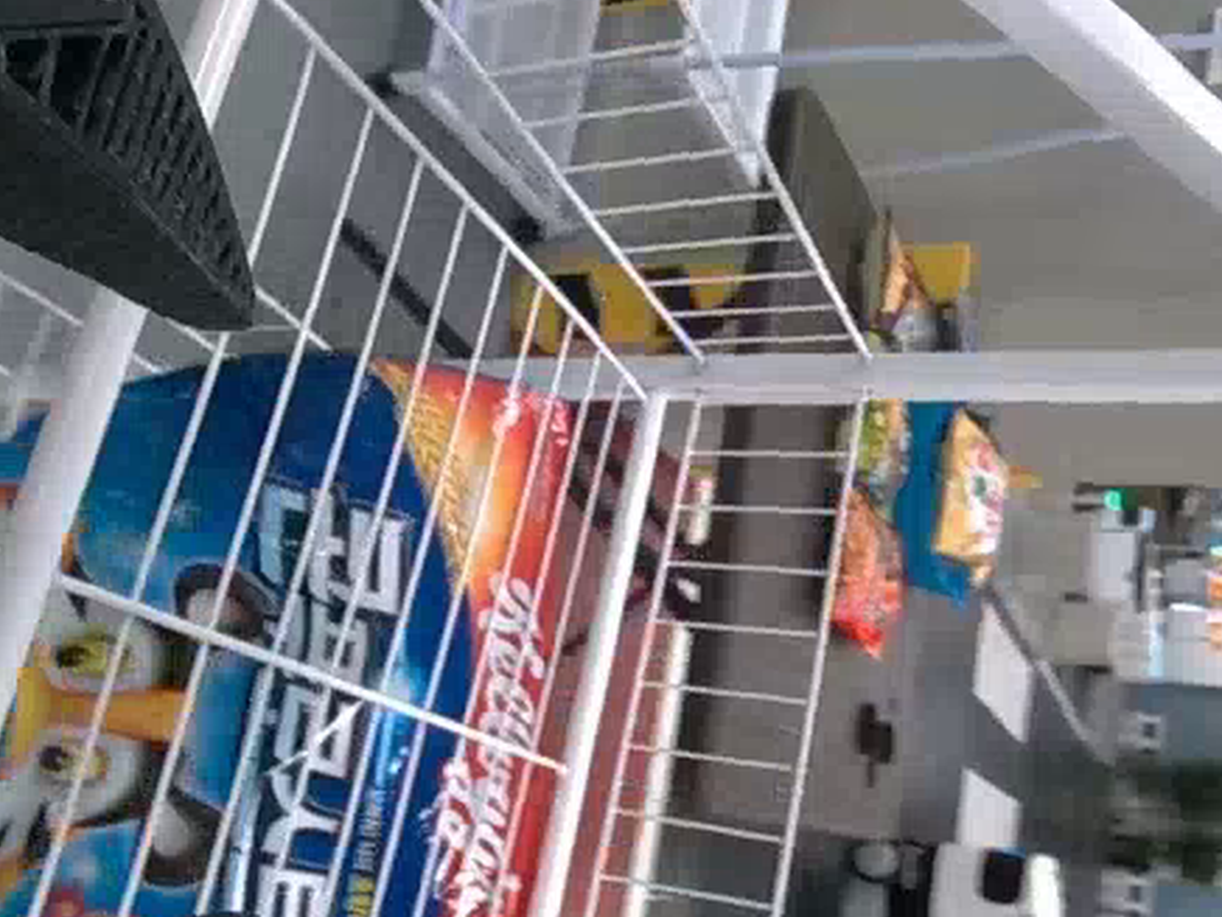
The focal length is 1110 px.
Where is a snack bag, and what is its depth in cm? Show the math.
Location: (867, 607)
Endpoints: (862, 647), (879, 513)
Apparent span = √((879 - 862)² + (647 - 513)²) = 135 px
True span ≈ 16.3 cm
Distance = focal length · true span / apparent span = 1110 · 16.3 / 135 = 134.0 cm
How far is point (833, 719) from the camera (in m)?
1.337
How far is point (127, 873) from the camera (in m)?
0.380
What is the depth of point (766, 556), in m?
1.096
